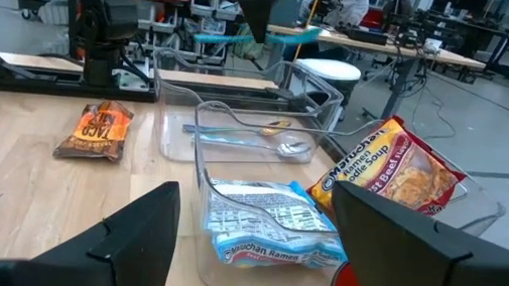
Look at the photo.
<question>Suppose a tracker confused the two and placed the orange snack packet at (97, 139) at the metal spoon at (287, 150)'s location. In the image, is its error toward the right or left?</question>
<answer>Right</answer>
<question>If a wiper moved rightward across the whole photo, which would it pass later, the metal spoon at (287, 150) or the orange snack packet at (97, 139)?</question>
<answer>The metal spoon</answer>
